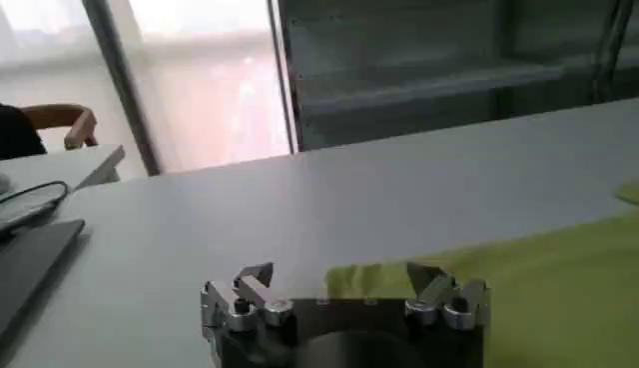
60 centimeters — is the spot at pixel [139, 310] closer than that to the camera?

yep

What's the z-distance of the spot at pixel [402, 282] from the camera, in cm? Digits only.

23.9

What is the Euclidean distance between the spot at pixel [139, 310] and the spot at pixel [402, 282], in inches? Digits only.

7.8

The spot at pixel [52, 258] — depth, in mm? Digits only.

294

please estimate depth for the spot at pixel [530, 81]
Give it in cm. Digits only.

107.8

